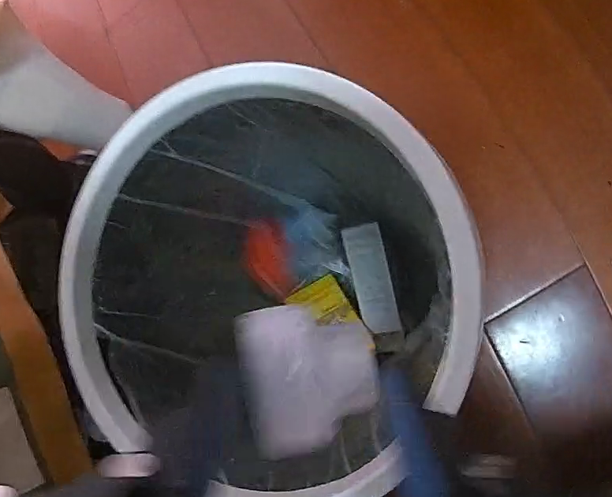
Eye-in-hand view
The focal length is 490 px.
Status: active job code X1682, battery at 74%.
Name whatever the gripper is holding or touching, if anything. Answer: Possibly a crumpled, pale pinkish-white item
At what distance from the camera does point (x=267, y=446) appear? Answer: ~129 mm
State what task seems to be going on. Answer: Putting trash into a bin
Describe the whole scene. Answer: A round bin with a white rim and a dark liner stands on a glossy reddish-brown wood floor, seen from above. Inside are a red item, a yellow packet, a pale box-like item and a blurry pinkish-white item. Dark blurred gripper fingers reach in from the bottom of the view.
What's the z-distance of point (x=333, y=350) from the camera? Answer: ~130 mm
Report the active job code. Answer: The active job code is X1682.
How far away from the viewer does the white-rimmed waste bin near (x=273, y=84) sit? Answer: ~238 mm
